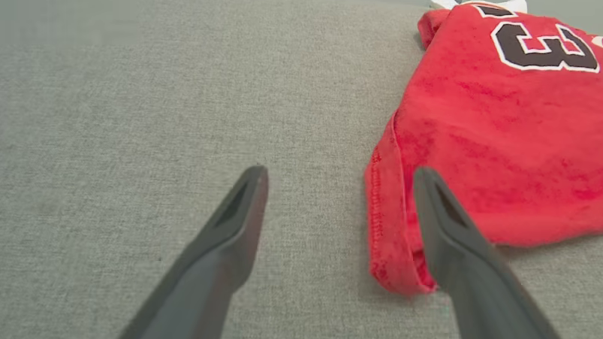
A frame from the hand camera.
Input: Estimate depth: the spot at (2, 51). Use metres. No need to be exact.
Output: Roughly 0.26 m from the viewpoint.
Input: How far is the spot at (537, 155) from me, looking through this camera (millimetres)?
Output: It's 188 mm away.
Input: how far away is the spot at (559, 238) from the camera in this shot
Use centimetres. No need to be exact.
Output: Around 17 cm.
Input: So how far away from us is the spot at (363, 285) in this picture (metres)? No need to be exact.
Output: It's about 0.16 m away.
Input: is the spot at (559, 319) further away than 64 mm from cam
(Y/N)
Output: Y.
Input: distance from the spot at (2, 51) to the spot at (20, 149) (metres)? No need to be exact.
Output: 0.11 m
